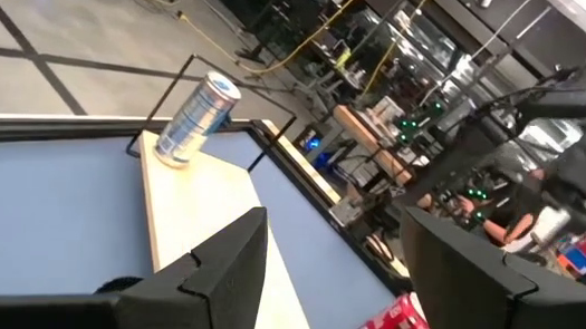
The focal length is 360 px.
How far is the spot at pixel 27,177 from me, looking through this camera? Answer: 14.8 inches.
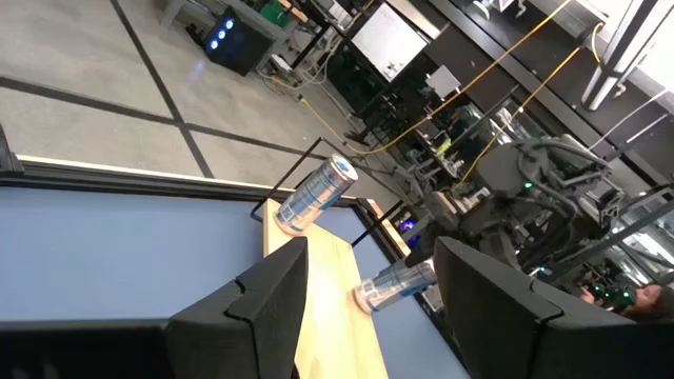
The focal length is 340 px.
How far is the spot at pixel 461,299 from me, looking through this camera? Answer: 3.4 inches.
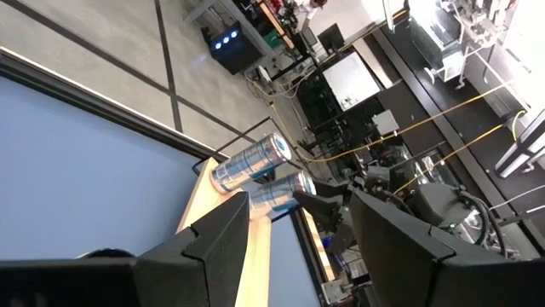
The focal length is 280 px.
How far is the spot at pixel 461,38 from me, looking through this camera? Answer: 120.5 inches.
